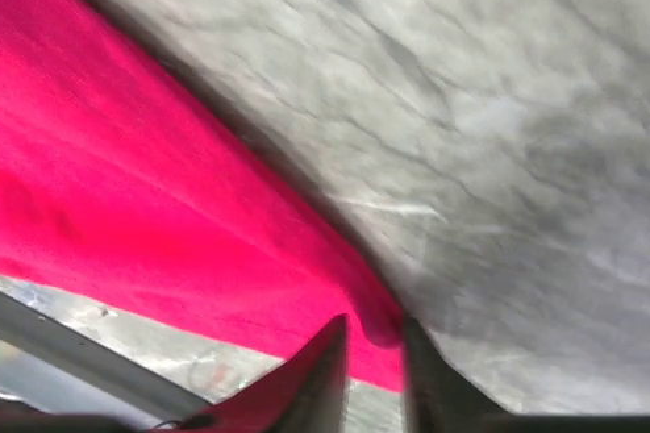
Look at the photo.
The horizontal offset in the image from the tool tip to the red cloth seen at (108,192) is 73 mm to the left.
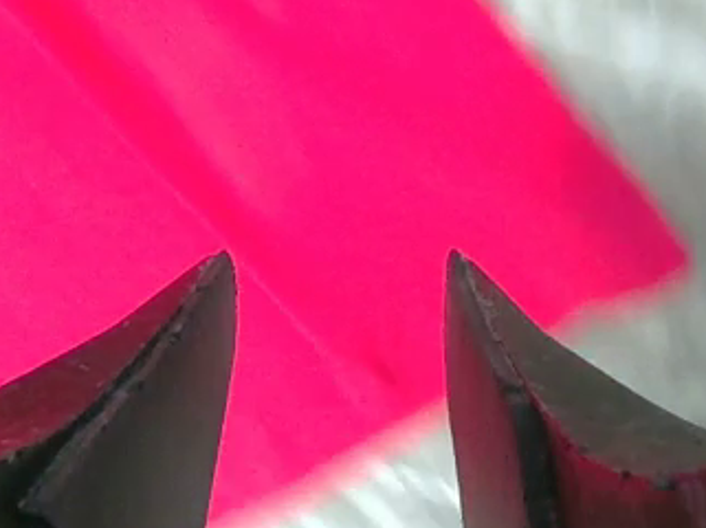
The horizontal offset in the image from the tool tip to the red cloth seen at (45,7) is 93 mm to the left.
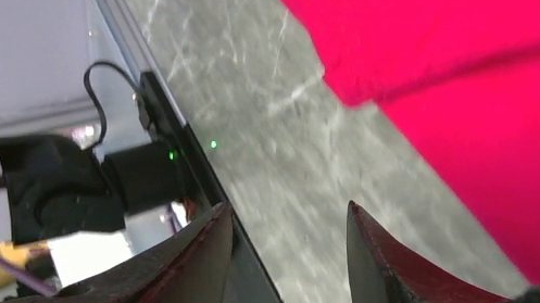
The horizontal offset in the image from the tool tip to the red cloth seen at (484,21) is 55 mm to the right.
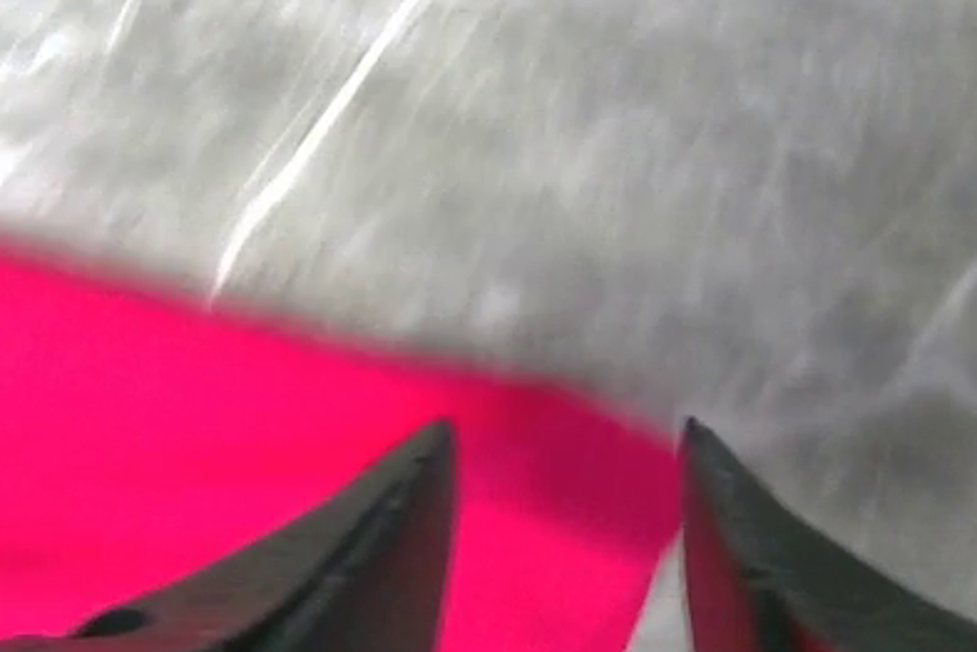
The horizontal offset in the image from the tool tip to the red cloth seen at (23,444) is 90 mm to the left.
